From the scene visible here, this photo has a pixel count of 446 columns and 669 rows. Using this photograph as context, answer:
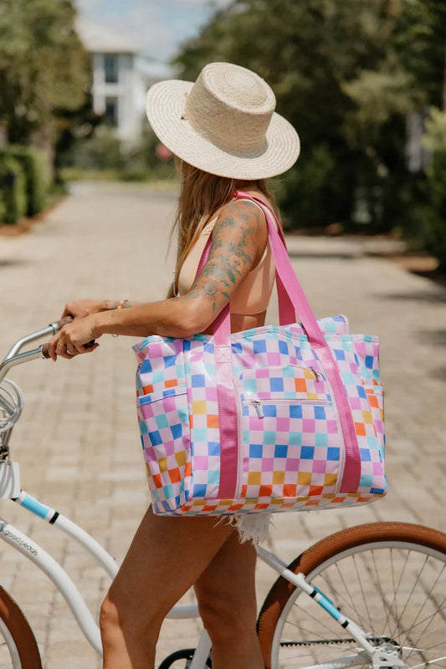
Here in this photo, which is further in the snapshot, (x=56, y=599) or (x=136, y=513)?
(x=136, y=513)

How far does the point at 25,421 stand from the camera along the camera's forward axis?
249 inches

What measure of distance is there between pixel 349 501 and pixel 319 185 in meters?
24.0

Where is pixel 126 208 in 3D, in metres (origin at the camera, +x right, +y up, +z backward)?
(-3.96, 5.18, -36.91)

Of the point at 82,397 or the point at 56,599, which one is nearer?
the point at 56,599

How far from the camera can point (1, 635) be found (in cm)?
225

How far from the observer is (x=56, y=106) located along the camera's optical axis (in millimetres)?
33344

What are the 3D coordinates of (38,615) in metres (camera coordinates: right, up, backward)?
(-0.72, -1.09, -3.49)

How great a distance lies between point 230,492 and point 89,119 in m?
55.1

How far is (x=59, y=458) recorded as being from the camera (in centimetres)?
548

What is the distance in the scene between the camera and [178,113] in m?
2.25

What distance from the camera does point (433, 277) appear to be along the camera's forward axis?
1520 cm

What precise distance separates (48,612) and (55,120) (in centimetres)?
3299

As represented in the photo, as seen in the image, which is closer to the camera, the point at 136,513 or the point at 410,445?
the point at 136,513

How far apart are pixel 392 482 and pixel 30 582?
2.23 metres

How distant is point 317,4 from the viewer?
22.5m

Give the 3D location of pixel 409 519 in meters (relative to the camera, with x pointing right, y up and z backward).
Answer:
(0.94, -0.93, -4.52)

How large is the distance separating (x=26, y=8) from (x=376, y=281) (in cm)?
902

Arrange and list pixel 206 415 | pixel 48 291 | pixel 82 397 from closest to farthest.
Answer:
pixel 206 415 → pixel 82 397 → pixel 48 291

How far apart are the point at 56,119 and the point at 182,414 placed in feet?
114

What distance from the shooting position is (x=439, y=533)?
2287 mm

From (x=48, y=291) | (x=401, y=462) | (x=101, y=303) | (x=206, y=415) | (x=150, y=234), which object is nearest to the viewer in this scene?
(x=206, y=415)

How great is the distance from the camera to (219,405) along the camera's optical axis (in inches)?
76.4
